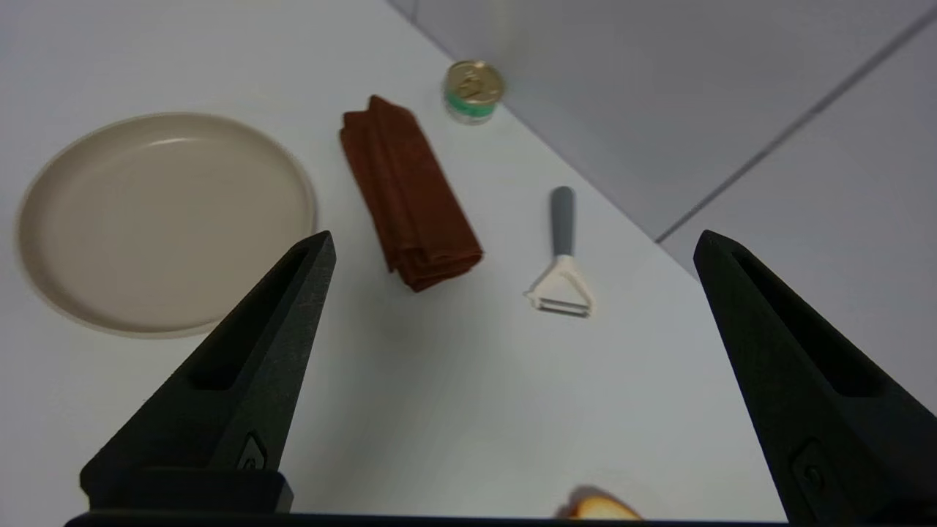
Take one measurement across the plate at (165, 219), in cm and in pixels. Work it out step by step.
Actual size ≈ 21.2 cm
Edge pixels: (61, 309), (254, 129)
Apparent size = √((254 - 61)² + (309 - 129)²) = 264 px
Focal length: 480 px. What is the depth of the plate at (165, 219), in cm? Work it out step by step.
Distance = focal length · actual size / apparent size = 480 · 21.2 / 264 = 38.5 cm
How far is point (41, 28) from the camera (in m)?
0.465
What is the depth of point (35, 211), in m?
0.367
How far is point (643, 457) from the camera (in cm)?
43.1
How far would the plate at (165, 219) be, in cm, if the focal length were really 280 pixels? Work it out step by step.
Distance = focal length · actual size / apparent size = 280 · 21.2 / 264 = 22.5 cm
